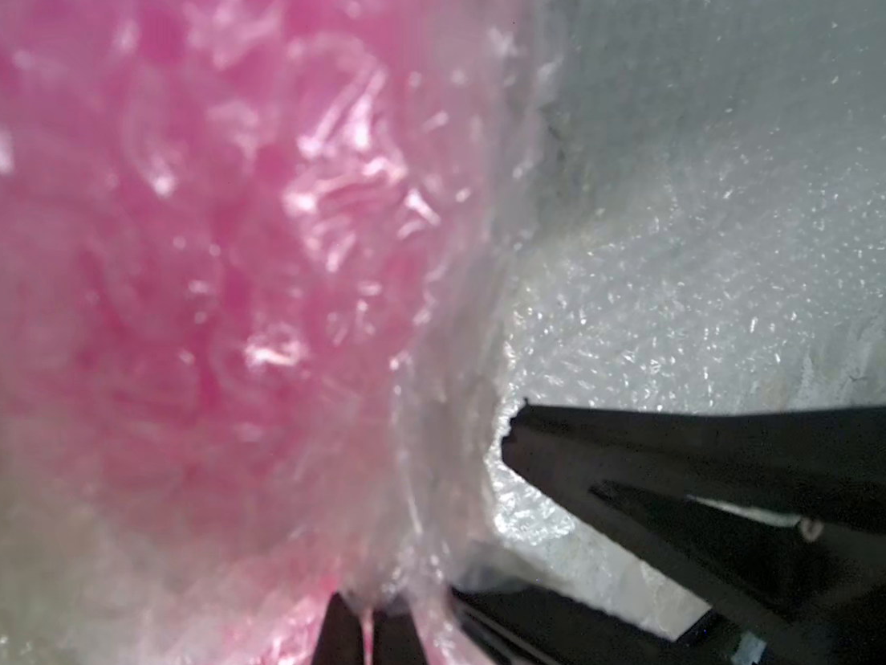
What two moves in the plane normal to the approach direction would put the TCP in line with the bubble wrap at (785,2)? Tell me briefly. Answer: 159 mm to the right and 91 mm up.
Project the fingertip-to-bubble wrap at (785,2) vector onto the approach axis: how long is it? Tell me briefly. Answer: Around 167 mm to go.
